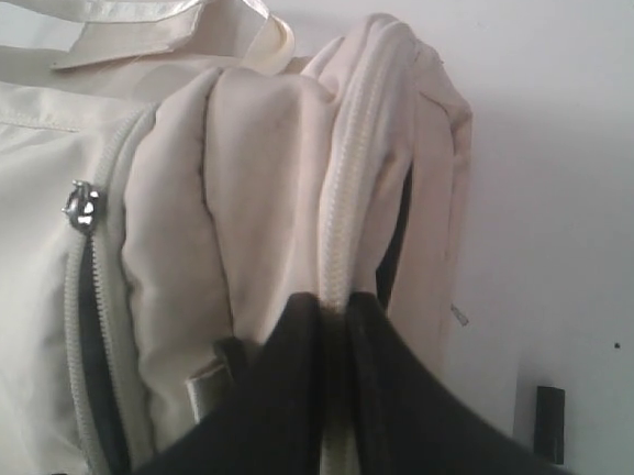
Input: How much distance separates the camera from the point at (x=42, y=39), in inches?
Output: 17 inches
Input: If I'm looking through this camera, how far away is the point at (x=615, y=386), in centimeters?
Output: 27 centimeters
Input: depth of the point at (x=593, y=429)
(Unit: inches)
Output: 11 inches
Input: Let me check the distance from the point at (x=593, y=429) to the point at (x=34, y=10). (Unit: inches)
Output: 19 inches
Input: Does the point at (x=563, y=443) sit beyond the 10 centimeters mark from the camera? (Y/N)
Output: Y
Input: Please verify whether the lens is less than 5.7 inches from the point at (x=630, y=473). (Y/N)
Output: N
